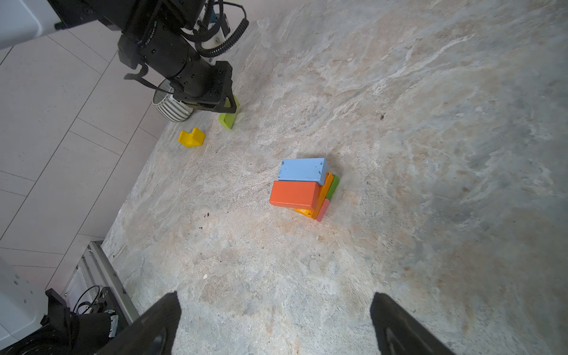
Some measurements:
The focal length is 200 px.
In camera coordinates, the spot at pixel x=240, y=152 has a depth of 39.4 centimeters.
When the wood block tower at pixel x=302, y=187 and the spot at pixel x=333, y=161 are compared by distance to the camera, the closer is the wood block tower at pixel x=302, y=187.
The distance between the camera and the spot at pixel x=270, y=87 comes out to 41.6 centimeters.
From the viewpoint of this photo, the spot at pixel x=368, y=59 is 31.5 centimeters away.
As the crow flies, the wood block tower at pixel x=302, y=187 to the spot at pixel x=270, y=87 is 26.7 centimeters.
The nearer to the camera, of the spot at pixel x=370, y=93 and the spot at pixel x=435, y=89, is the spot at pixel x=435, y=89.
